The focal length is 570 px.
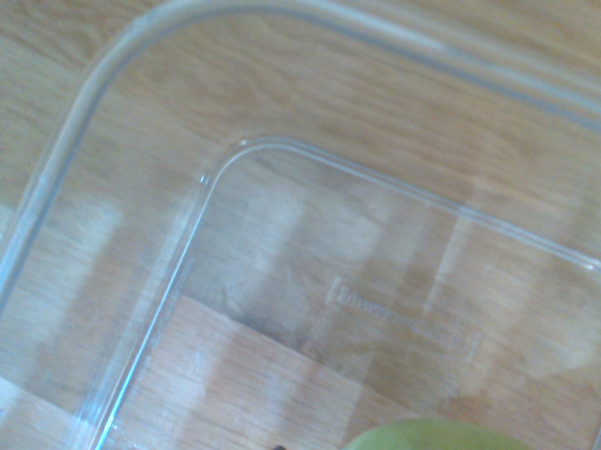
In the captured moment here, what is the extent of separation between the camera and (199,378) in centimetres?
18.7

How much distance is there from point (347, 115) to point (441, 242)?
52mm

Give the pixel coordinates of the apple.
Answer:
(423, 437)

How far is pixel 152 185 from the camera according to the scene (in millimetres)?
189

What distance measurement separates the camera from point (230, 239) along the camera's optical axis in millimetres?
188

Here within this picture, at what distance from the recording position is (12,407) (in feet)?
0.61

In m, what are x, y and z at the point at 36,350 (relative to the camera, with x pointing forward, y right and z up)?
(0.186, -0.086, -0.042)

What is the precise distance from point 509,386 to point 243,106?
0.13m

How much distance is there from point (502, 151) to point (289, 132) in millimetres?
71

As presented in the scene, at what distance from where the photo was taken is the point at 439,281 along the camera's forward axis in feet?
0.62

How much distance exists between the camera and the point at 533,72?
19.1cm

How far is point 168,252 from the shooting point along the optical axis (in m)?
0.19

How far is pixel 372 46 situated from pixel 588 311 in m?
0.11

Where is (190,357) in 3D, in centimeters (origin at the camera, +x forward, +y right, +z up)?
(18.7, -3.6, -4.5)

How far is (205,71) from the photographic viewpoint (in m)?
0.19
